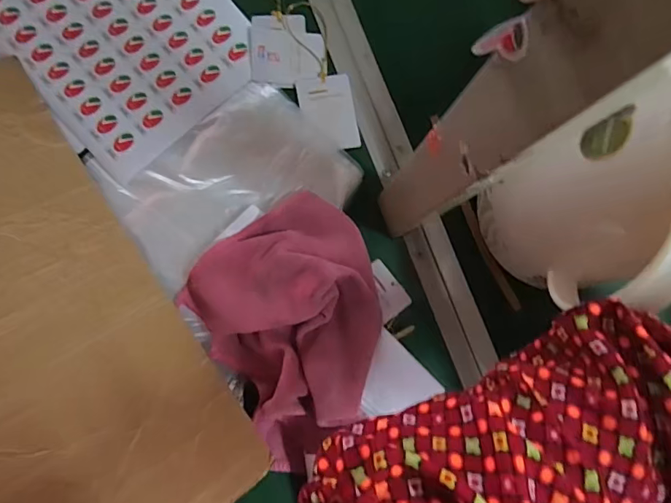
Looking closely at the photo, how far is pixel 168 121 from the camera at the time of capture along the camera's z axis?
431 millimetres

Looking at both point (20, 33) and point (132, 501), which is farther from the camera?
point (20, 33)

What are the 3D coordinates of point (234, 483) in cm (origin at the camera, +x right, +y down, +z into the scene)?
(-7.7, 17.7, 35.6)

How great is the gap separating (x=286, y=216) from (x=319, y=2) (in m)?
0.219

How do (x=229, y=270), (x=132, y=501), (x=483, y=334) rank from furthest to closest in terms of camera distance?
(x=483, y=334), (x=229, y=270), (x=132, y=501)

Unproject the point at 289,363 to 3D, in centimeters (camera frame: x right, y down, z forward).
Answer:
(-3.8, 9.2, 38.5)

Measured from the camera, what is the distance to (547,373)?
244 mm

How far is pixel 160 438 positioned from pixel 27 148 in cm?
27.6

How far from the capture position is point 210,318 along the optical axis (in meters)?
0.404

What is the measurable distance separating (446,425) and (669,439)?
0.104m

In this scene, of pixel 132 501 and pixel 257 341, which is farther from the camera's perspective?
pixel 257 341

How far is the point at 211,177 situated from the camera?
42.3 cm

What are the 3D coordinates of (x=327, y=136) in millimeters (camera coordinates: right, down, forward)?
(-7, -108, 437)

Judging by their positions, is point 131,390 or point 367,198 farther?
point 367,198

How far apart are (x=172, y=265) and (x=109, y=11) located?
0.826ft

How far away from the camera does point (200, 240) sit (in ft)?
1.376

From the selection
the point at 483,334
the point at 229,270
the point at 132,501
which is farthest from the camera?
the point at 483,334

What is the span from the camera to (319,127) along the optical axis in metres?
0.439

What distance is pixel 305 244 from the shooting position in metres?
0.410

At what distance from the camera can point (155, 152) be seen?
42.6cm

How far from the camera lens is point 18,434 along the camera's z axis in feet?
1.063

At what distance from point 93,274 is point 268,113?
0.208m

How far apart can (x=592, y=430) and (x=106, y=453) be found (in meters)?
0.319
